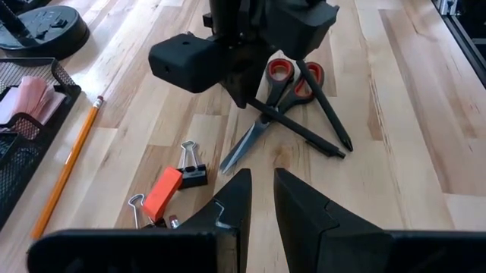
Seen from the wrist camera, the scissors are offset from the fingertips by 57 millimeters right.
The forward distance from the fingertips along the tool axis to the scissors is 210 millimeters.
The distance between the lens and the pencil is 236 millimeters.
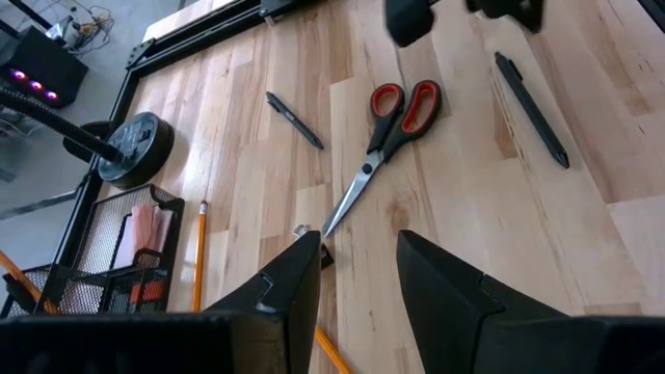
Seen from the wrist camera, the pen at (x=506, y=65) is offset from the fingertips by 162 millimeters right.
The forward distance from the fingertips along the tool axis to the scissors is 253 millimeters.
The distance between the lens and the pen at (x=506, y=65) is 337 millimeters.
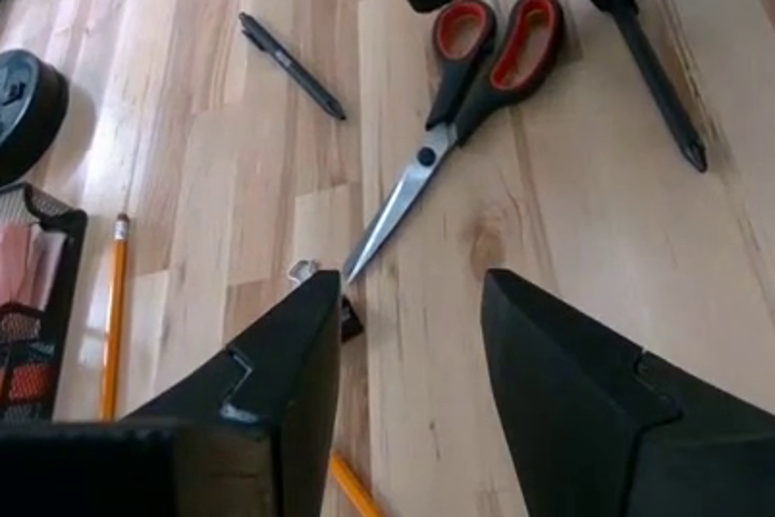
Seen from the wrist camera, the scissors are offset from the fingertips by 48 millimeters right.
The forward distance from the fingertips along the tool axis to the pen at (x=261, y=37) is 361 millimeters.
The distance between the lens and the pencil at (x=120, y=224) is 420 millimeters.
